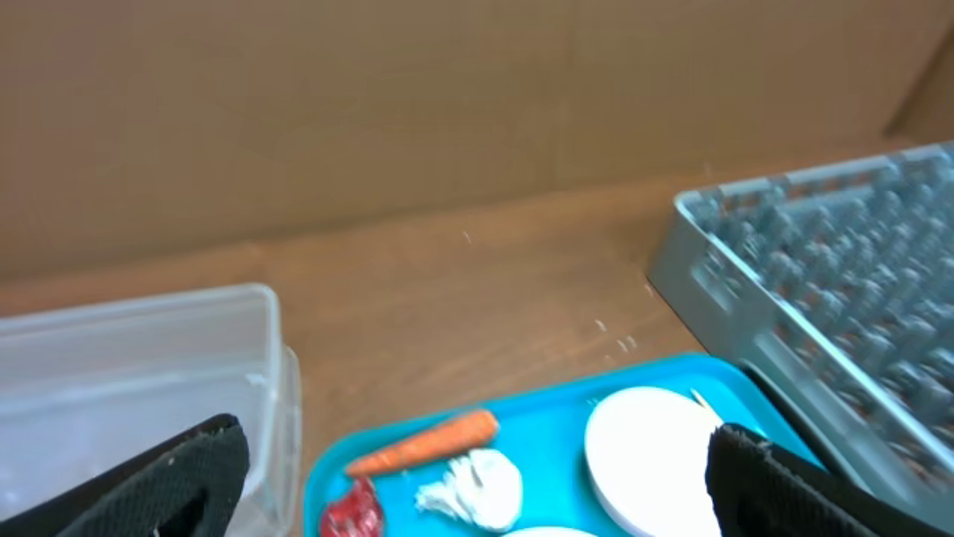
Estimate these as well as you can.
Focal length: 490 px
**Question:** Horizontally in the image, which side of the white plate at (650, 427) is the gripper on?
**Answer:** left

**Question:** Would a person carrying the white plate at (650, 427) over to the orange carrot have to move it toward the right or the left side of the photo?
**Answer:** left

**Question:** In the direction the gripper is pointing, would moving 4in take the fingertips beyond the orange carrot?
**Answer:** no

